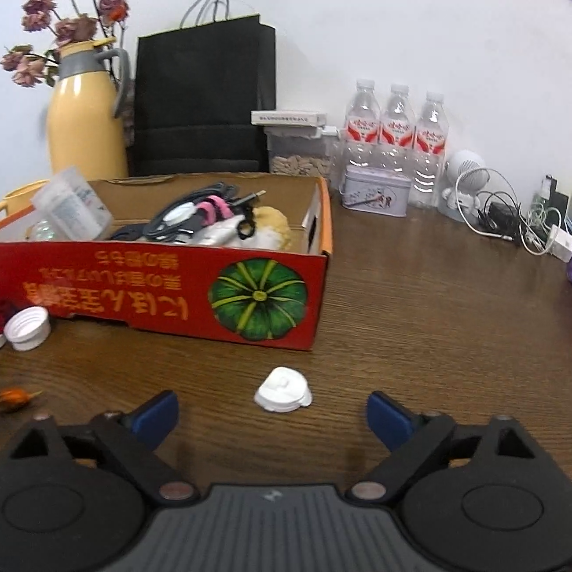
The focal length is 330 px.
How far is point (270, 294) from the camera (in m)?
0.194
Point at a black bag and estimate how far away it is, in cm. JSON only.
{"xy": [201, 78], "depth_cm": 43.9}
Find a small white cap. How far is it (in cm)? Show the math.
Position in the image: (284, 392)
Edges: (272, 411), (301, 374)
Span in pixels = √((301 − 272)² + (411 − 374)²) = 47 px
True span ≈ 2.7 cm
Distance = focal length × true span / span in pixels = 330 × 2.7 / 47 = 19.0 cm
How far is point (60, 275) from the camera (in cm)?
20.3
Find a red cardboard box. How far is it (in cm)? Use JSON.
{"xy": [230, 295], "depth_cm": 19.7}
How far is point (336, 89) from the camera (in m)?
0.495
